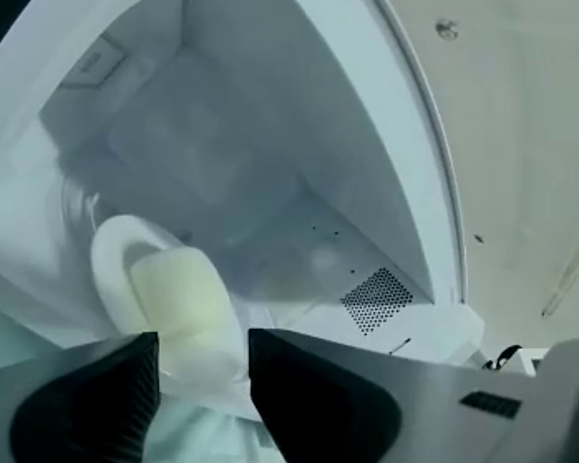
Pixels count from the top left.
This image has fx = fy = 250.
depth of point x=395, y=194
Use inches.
5.6 inches
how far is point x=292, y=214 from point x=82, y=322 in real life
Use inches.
12.6 inches
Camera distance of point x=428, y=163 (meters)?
0.128 meters
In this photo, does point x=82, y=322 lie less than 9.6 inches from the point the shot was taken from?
Yes
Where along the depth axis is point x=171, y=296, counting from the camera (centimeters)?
13.9 centimeters
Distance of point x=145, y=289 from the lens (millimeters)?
133 millimeters
